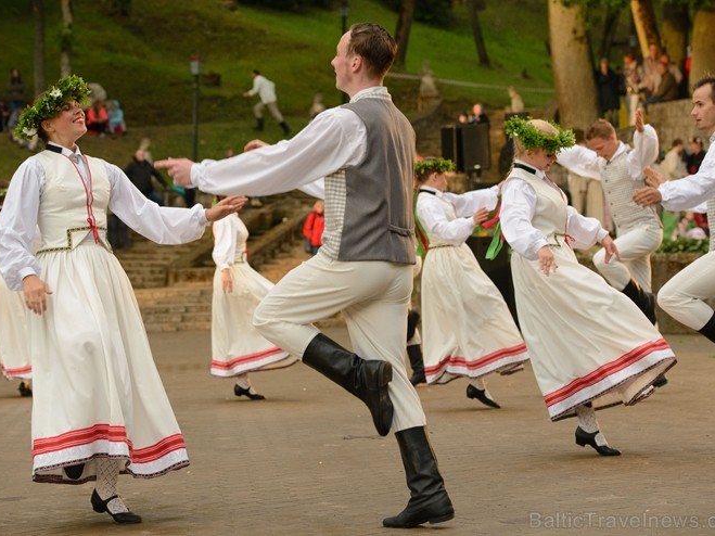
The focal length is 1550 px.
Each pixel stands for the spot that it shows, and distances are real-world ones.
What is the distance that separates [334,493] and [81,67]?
43.7 m

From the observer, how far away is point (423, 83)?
150 feet

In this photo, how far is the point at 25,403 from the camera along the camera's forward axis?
14.3m

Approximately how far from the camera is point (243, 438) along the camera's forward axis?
1066 centimetres

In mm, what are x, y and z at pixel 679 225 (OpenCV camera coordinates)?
(5117, -681, 24550)

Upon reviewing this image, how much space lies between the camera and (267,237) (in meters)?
29.4

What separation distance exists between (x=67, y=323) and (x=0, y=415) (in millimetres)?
6094

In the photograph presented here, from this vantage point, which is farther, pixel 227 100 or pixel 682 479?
pixel 227 100

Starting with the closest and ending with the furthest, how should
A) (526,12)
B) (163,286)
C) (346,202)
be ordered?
(346,202) < (163,286) < (526,12)

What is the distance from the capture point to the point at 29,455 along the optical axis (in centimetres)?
1011

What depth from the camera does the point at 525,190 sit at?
372 inches

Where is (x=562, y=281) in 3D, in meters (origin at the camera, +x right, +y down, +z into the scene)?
(1.25, 0.08, 9.40)

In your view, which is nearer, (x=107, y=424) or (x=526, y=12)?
(x=107, y=424)

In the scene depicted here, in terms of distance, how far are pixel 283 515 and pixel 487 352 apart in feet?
18.1

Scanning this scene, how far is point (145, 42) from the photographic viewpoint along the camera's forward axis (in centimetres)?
5695

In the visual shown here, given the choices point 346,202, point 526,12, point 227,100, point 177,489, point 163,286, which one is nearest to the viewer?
point 346,202

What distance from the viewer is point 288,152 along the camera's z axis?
6886 millimetres

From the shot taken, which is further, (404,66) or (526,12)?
(526,12)

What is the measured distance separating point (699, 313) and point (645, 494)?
2.00 m

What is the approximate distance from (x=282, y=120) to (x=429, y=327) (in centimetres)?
2817

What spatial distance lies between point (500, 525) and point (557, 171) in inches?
1036

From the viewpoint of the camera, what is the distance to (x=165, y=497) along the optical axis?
26.5 feet

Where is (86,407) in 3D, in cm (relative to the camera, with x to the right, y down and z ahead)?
(-126, 65, 723)
